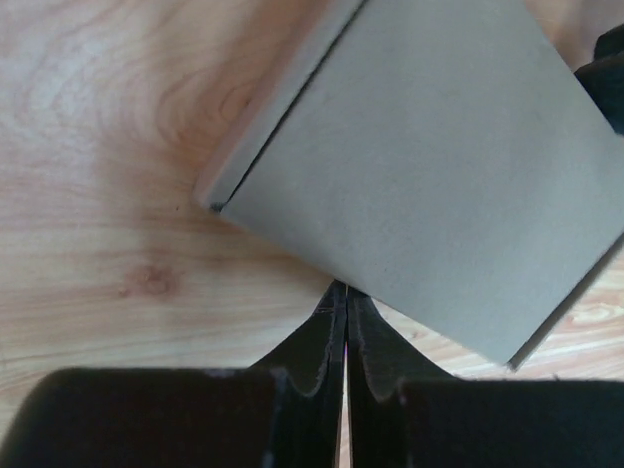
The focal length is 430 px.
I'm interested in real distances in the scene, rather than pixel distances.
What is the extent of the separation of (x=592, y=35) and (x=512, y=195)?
71 millimetres

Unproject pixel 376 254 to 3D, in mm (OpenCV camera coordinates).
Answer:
(18, 6, 119)

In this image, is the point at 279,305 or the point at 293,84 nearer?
the point at 293,84

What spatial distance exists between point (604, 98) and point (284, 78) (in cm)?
9.4

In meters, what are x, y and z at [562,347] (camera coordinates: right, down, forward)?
(0.126, 0.057, 0.206)

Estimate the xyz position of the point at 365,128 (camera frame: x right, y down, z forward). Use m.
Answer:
(0.013, -0.025, 0.104)

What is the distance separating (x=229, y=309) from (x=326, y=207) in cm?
5.4

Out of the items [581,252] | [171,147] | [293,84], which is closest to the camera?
[293,84]

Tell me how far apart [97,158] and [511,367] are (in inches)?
5.93

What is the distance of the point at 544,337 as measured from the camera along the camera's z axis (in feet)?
0.50

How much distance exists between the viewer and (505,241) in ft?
0.42

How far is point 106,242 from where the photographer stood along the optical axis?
0.12m

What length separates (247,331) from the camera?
148 millimetres

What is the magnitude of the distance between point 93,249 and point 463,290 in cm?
10.8

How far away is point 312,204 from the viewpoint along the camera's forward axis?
10.8 centimetres

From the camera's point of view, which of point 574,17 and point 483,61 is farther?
point 574,17

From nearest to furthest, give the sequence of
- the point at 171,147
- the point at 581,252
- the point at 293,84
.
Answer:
the point at 293,84
the point at 171,147
the point at 581,252

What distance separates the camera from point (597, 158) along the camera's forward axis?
125 mm

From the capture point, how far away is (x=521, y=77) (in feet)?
0.35

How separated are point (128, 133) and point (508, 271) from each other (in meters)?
0.12

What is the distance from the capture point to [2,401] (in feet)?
0.44

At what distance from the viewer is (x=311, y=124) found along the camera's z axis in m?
0.10

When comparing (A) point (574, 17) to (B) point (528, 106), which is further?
(A) point (574, 17)
